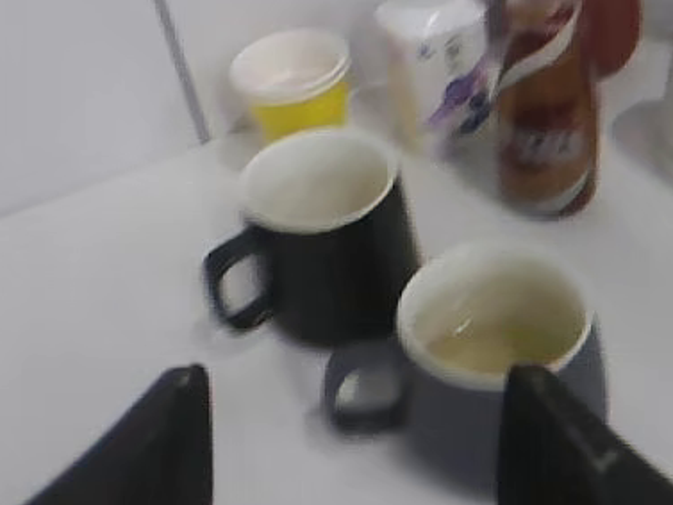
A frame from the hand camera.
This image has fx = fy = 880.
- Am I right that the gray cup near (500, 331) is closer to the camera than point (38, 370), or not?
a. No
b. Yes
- b. Yes
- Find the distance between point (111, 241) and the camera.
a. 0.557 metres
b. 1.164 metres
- a. 0.557 metres
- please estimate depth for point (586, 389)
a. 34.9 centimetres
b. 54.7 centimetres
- a. 34.9 centimetres
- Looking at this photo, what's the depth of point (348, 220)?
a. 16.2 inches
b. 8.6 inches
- a. 16.2 inches
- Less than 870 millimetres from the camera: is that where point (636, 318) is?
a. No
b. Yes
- b. Yes
